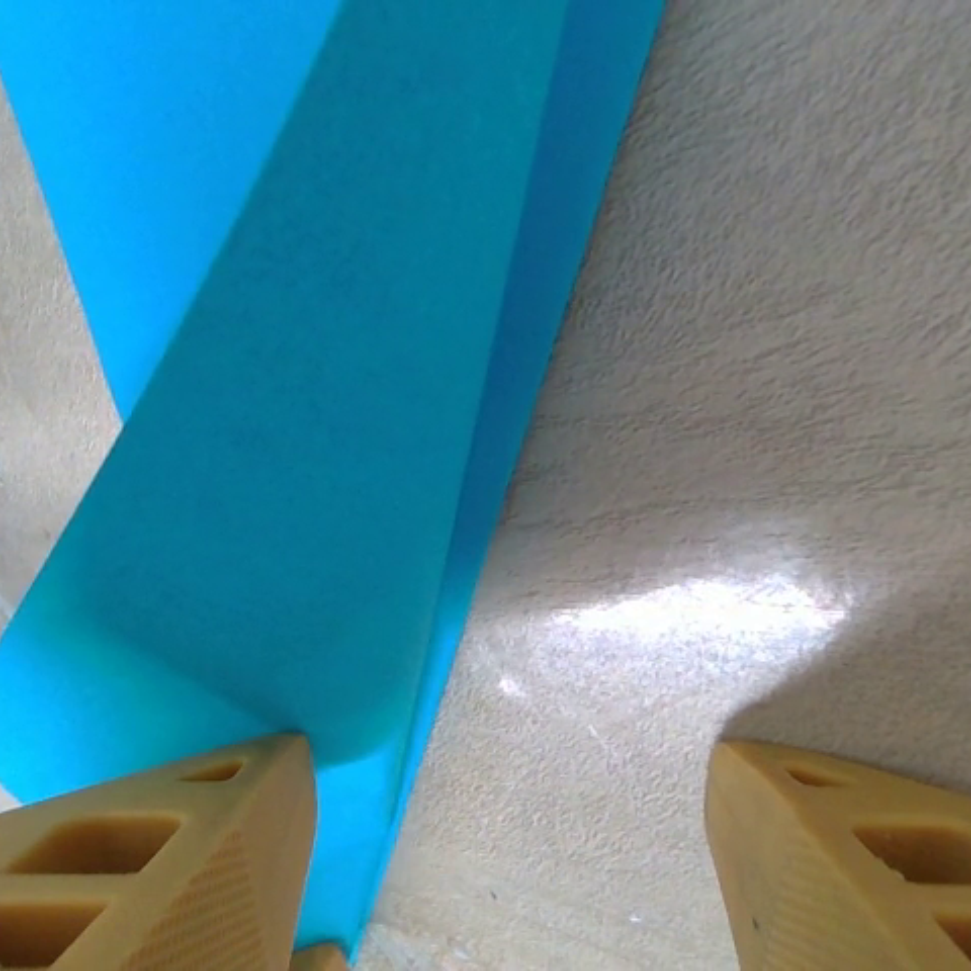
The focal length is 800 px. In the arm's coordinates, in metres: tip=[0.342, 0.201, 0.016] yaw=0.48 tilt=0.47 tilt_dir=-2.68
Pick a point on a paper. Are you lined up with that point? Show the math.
Paper: pixel (280, 405)
Where the gripper would land: (553, 720)
Gap right in the picture ≈ -0.025 m
Gap up in the picture ≈ 0.042 m
Picture right, in the arm's axes = (cos(yaw), sin(yaw)) = (cos(0.48), sin(0.48)) = (0.887, 0.462)
Picture up, in the arm's axes = (-sin(yaw), cos(yaw)) = (-0.462, 0.887)
Move = gap right × picture right + gap up × picture up = -0.025 × (0.887, 0.462) + 0.042 × (-0.462, 0.887) = (-0.042, 0.026) m
Goal = tip + move = (0.342, 0.201) + (-0.042, 0.026) = (0.300, 0.227) m
Distance to move = √((-0.042)² + 0.026²) = 0.049 m
Lined up (within 0.02 m)? 0.049 ≥ 0.02, so no
